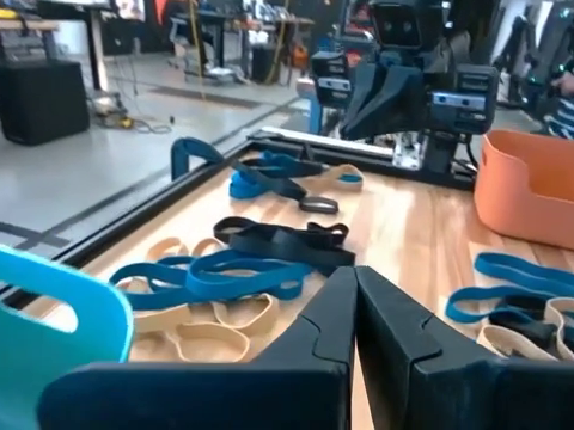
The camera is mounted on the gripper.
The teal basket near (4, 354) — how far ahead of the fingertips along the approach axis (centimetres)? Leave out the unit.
10.0

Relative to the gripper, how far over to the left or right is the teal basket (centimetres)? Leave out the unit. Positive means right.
-21.0

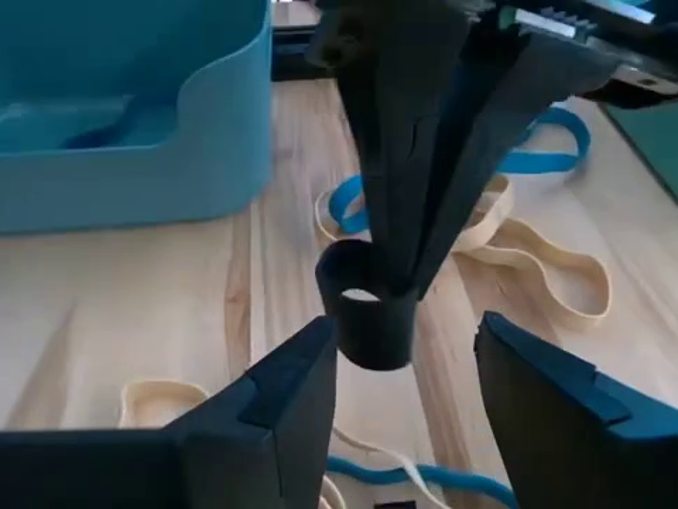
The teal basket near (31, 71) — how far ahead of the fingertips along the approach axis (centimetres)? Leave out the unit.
30.7

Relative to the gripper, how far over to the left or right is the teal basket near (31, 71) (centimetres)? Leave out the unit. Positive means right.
-29.0

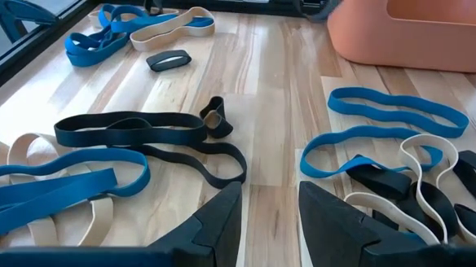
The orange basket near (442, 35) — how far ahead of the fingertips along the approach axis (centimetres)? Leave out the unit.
27.8

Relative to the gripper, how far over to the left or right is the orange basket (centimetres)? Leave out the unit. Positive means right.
+24.2

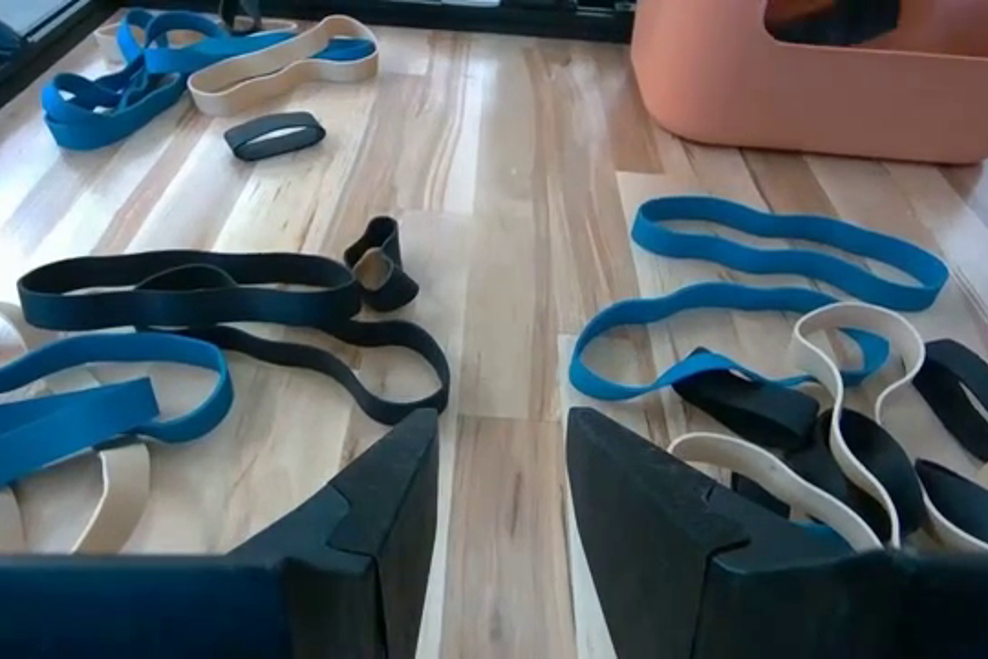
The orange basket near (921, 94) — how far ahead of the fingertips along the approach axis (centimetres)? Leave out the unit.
28.2

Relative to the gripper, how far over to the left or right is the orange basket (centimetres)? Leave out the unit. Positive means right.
+26.6

